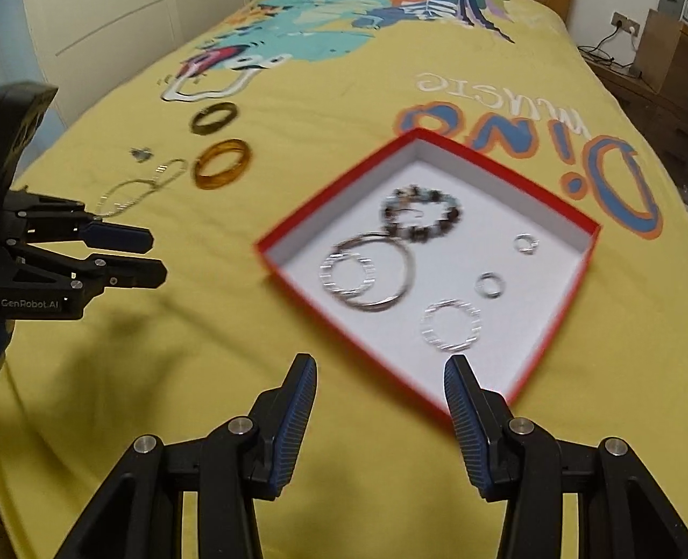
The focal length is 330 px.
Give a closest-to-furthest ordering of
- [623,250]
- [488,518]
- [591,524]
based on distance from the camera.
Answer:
[591,524], [488,518], [623,250]

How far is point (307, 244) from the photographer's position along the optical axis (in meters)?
0.278

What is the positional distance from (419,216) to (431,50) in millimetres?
516

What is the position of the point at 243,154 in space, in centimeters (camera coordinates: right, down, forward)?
(-12.1, -14.6, 35.9)

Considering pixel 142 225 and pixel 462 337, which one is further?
pixel 142 225

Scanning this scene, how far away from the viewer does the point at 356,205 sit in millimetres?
298

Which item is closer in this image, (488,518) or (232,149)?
(488,518)

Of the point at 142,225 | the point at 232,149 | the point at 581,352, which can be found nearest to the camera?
the point at 581,352

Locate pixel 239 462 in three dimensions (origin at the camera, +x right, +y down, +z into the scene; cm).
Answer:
(-2.5, 4.2, 6.6)

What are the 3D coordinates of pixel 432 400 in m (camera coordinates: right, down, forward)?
(0.046, 0.065, 0.164)

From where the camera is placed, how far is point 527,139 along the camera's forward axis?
33.4cm

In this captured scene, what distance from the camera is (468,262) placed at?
0.253 m

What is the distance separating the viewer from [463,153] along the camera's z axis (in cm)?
28.5

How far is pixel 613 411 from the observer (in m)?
0.165

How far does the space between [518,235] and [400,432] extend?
0.643 feet

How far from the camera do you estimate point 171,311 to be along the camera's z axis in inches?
9.85

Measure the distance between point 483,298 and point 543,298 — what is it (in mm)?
52

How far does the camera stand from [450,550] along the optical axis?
0.137m

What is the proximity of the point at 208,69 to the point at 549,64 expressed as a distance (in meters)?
0.810

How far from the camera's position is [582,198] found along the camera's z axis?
276 millimetres

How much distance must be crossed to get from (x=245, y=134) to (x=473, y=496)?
1.439ft

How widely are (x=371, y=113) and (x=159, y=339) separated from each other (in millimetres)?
345

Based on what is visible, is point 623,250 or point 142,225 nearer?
point 623,250
